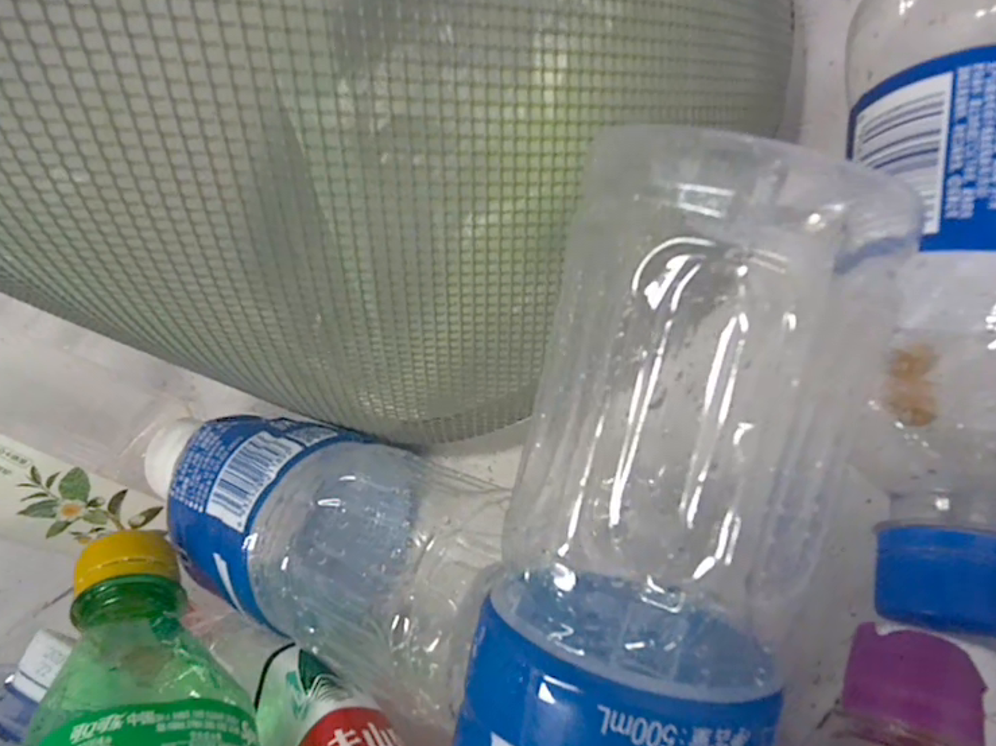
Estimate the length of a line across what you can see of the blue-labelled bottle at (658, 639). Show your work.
Actual size ≈ 6.2 cm
Edge pixels: (487, 591), (777, 674)
Size in pixels = sqrt((777 - 487)^2 + (674 - 591)^2) = 302 px
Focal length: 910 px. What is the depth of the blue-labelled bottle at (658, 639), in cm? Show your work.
Depth = focal length * actual size / size in pixels = 910 * 6.2 / 302 = 18.7 cm
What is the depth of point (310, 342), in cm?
22.9
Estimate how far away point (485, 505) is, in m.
0.24
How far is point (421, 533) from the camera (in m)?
0.23
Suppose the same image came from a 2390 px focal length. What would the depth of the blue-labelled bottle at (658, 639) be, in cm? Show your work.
Depth = focal length * actual size / size in pixels = 2390 * 6.2 / 302 = 49.1 cm
